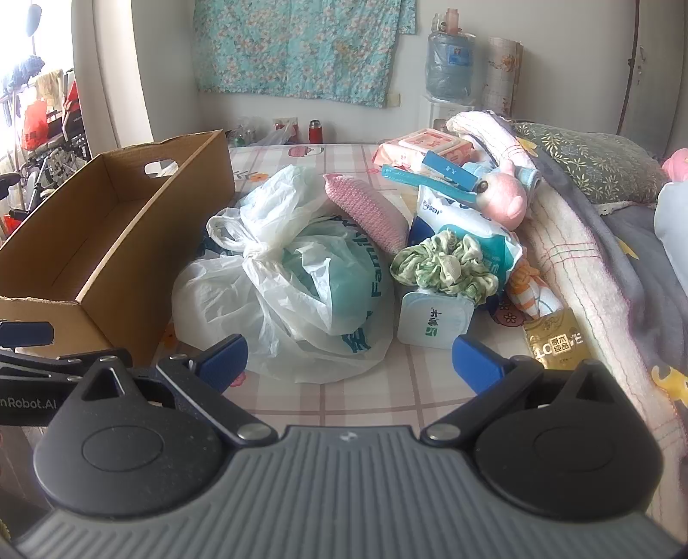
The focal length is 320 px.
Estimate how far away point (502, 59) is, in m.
1.34
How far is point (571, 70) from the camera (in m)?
1.32
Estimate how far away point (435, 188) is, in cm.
37.0
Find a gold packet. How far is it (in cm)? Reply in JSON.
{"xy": [555, 344], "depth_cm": 26.7}
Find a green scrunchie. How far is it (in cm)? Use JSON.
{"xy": [443, 266], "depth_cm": 27.3}
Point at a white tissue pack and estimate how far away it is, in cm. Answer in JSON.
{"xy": [434, 322], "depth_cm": 28.9}
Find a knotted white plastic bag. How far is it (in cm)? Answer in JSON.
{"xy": [297, 279], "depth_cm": 27.3}
